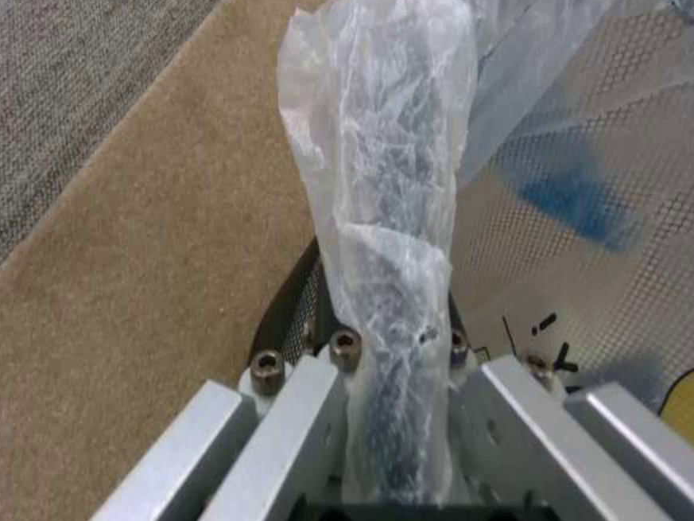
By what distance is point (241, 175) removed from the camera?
401 millimetres

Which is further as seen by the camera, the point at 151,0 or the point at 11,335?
the point at 151,0

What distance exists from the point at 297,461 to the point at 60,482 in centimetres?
30.7

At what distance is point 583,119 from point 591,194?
0.109ft

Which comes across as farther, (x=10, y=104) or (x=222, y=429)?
(x=10, y=104)

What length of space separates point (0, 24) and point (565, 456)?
1.716 feet

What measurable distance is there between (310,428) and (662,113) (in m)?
0.188

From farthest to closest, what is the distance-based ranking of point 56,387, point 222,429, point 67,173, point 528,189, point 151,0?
1. point 151,0
2. point 67,173
3. point 56,387
4. point 528,189
5. point 222,429

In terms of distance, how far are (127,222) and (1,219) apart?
97mm

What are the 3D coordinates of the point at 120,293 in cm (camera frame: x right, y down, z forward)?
(-19.5, 2.1, 33.0)

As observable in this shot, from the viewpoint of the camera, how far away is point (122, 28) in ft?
1.349

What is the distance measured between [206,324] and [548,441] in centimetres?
32.1

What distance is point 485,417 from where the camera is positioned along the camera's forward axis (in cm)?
8.7

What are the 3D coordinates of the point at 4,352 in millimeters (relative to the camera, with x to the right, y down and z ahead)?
(-263, 53, 290)

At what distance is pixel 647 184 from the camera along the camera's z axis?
0.613 ft

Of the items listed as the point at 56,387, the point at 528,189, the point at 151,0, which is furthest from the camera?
the point at 151,0

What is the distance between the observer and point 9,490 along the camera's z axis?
268 mm

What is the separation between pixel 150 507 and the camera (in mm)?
60

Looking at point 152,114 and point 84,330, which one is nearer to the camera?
point 84,330

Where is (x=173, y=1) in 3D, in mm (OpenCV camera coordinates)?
(-201, -226, 442)

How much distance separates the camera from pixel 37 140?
34.8cm

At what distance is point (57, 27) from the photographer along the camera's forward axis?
38.8cm

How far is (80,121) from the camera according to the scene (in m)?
0.366
